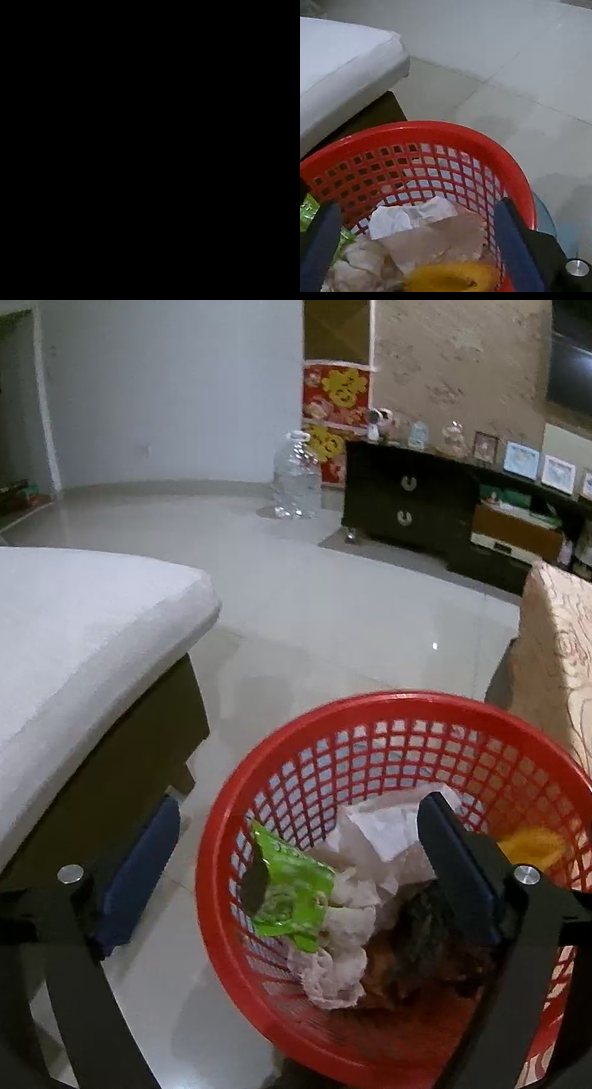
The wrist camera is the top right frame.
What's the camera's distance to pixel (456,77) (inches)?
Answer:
44.1 inches.
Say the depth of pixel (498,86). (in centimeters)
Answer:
102.2 centimeters.
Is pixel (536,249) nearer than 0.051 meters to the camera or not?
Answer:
No.
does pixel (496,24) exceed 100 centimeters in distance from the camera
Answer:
Yes.
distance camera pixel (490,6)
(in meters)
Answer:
1.476 meters.
